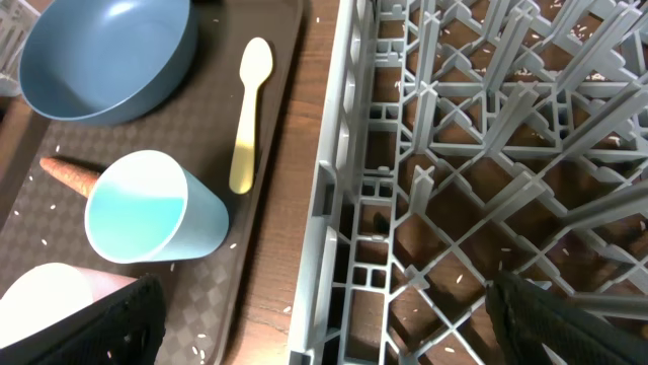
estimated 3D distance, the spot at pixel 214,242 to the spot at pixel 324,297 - 125 mm
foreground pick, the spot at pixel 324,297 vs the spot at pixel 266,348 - the spot at pixel 324,297
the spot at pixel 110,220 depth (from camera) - 229 mm
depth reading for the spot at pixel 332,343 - 237 mm
